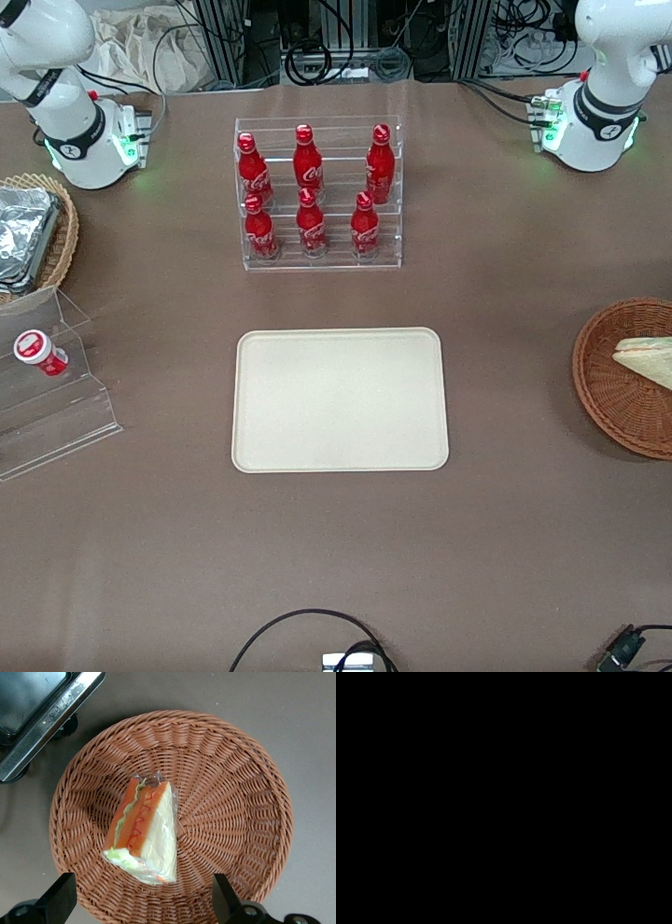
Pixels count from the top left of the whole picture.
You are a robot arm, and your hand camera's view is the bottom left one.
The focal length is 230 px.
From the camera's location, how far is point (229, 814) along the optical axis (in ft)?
1.033

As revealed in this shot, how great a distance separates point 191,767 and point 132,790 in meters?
0.085

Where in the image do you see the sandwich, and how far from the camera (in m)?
(142, 832), 0.212 m

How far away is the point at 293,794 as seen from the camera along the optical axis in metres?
0.336

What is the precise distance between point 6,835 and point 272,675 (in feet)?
1.378

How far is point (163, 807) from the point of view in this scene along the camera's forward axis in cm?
25.0

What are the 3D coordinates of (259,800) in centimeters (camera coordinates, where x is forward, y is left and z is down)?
(29.9, -11.6, 0.3)

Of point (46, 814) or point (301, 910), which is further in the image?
point (301, 910)

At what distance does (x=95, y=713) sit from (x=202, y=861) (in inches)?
9.69

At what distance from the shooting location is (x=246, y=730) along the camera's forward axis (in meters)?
0.315

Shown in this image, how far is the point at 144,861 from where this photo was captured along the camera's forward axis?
205 mm

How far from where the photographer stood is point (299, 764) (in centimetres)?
32.8

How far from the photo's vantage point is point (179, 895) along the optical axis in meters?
0.339

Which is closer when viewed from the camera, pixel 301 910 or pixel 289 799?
pixel 289 799

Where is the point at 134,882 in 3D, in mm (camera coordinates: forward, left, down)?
(331, 48, 123)

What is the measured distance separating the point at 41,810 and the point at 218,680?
0.962 feet

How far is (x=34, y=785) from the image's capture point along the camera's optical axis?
0.310m
